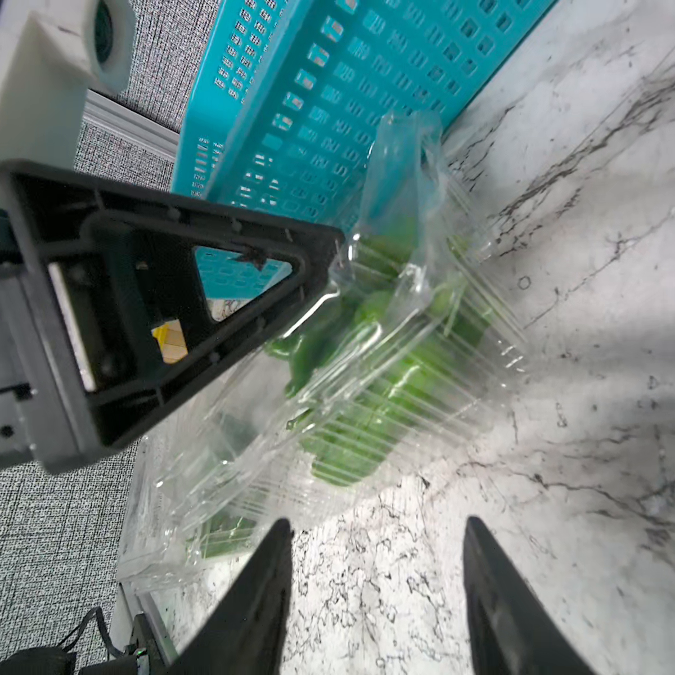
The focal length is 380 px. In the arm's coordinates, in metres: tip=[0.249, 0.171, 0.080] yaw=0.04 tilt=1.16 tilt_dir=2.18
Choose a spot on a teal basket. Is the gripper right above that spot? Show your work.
Teal basket: pixel (306, 71)
Going straight down, the gripper lands at: (529, 533)
Offset right in the picture ≈ -0.018 m
Offset up in the picture ≈ 0.166 m
Picture right, in the arm's axes = (cos(yaw), sin(yaw)) = (cos(0.04), sin(0.04)) = (0.999, 0.040)
Picture up, in the arm's axes = (-sin(yaw), cos(yaw)) = (-0.040, 0.999)
Move = offset right × picture right + offset up × picture up = -0.018 × (0.999, 0.040) + 0.166 × (-0.040, 0.999) = (-0.025, 0.165) m
Target = tip + move = (0.249, 0.171) + (-0.025, 0.165) = (0.224, 0.336) m
Length of the move = √((-0.025)² + 0.165²) = 0.167 m
Lined up (within 0.02 m)? 0.167 ≥ 0.02, so no
